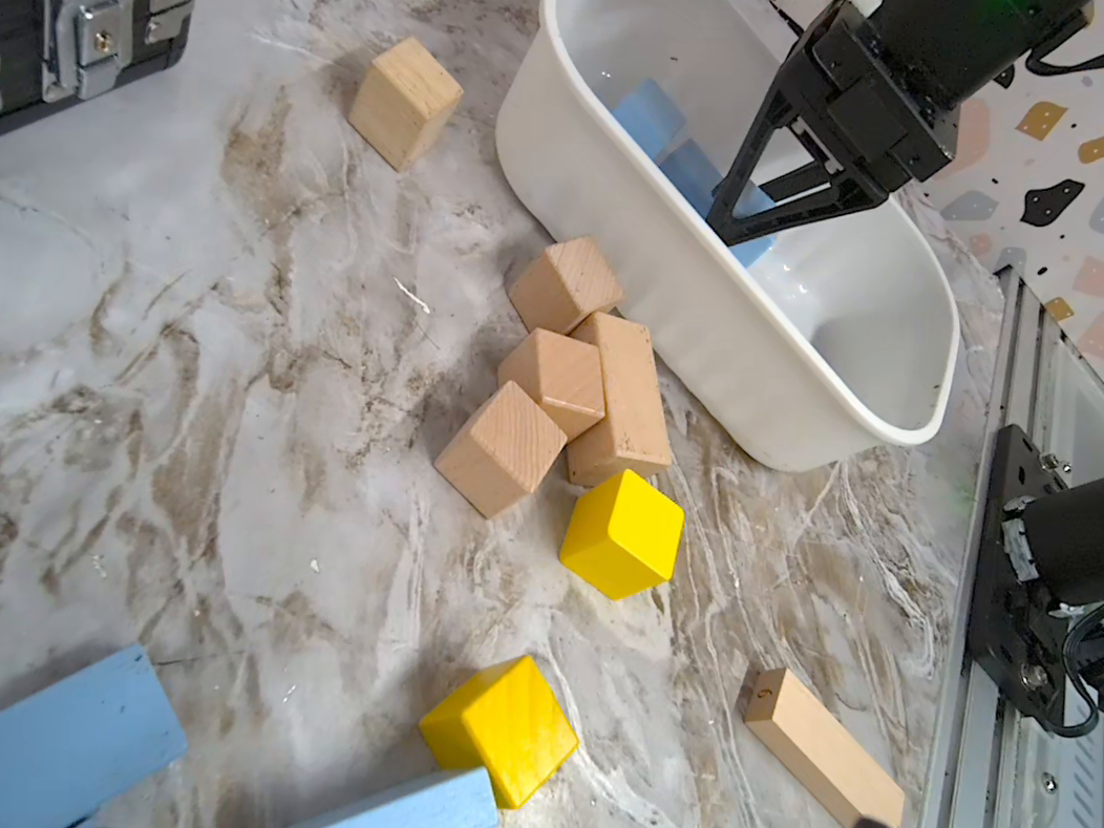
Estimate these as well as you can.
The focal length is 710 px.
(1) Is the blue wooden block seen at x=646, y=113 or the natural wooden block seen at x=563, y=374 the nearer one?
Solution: Pretty sure it's the natural wooden block.
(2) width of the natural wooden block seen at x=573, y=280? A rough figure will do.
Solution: Around 1 inch, I'd say.
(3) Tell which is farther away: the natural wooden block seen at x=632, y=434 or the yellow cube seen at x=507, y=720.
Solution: The natural wooden block, by depth.
